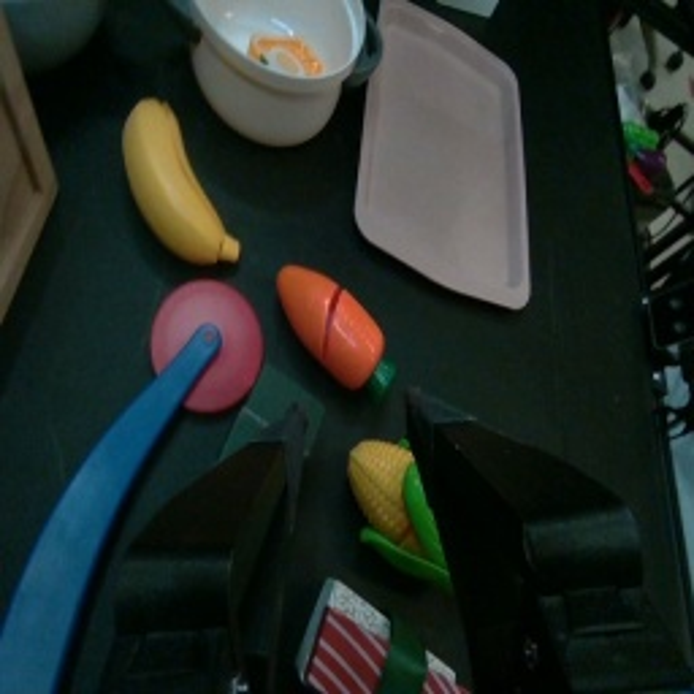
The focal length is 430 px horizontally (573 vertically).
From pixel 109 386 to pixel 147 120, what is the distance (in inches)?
4.27

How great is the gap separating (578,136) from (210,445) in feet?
1.359

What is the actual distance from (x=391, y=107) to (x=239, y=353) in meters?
0.203

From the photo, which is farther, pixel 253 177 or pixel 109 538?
pixel 253 177

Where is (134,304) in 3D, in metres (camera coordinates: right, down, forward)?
(-0.114, -0.018, 0.225)

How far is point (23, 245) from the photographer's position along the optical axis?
0.205 metres

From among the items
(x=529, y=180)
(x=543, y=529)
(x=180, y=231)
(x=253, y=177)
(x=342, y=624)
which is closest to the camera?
(x=543, y=529)

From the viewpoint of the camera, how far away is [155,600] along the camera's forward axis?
0.069m

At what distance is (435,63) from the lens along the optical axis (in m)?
0.371

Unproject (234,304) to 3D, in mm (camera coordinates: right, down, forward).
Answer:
(-63, -19, 237)

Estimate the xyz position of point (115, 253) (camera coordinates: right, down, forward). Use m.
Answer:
(-0.126, -0.040, 0.229)

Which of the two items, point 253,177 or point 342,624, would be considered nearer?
point 342,624

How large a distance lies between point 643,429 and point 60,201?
1.358 feet

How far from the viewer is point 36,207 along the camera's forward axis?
0.211 metres

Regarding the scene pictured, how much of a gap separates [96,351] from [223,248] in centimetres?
7.6

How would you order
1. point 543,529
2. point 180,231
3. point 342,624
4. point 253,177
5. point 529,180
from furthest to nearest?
point 529,180
point 253,177
point 180,231
point 342,624
point 543,529

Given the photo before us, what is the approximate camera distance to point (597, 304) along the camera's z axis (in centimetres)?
35.4

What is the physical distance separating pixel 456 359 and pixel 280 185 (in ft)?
0.478

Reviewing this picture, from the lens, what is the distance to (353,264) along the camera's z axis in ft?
0.921

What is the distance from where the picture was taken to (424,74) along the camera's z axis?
0.361 meters

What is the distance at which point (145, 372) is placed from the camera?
217 millimetres

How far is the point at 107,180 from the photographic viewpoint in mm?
239
